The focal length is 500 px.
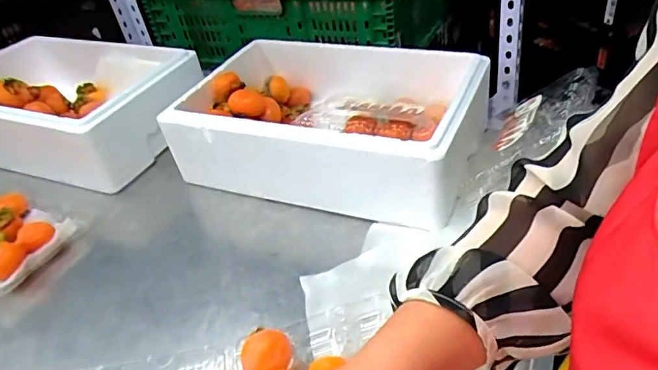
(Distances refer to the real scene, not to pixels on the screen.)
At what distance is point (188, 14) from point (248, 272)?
26.65 inches

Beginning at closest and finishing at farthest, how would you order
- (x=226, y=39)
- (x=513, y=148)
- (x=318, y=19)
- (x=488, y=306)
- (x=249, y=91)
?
(x=488, y=306)
(x=513, y=148)
(x=249, y=91)
(x=318, y=19)
(x=226, y=39)

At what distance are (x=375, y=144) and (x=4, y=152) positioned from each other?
0.656 meters

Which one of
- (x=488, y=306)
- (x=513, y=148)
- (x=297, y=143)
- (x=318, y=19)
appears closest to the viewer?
(x=488, y=306)

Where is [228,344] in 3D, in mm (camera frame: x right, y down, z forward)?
(-116, 184, 591)

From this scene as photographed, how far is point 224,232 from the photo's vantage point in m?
0.755

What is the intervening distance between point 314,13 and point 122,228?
21.91 inches

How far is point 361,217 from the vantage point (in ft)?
2.407

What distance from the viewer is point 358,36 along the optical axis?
3.410 ft

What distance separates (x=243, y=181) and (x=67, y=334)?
1.016ft

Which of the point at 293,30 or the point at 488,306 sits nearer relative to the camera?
the point at 488,306

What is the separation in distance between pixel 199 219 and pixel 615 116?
2.035 ft

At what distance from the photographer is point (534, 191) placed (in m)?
0.346

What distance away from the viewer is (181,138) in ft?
2.566

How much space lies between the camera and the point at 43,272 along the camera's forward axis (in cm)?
70.3

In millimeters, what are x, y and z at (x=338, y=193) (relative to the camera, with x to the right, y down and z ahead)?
(14, 12, 732)

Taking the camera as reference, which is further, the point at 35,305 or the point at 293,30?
the point at 293,30

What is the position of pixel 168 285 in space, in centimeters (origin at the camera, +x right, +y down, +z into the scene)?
(-20.9, 13.1, 67.6)

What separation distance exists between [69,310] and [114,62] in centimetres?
51.0

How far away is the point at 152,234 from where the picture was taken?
77.5 centimetres

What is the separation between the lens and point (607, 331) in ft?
0.760

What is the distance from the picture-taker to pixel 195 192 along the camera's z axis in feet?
2.746

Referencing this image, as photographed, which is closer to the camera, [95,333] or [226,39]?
[95,333]
